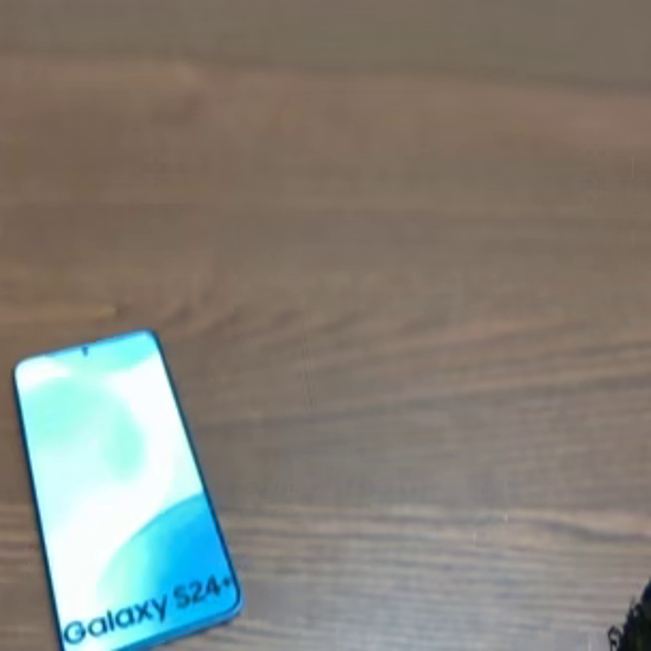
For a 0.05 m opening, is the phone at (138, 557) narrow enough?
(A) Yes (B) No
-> (B) No
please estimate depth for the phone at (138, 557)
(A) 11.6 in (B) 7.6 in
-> (A) 11.6 in
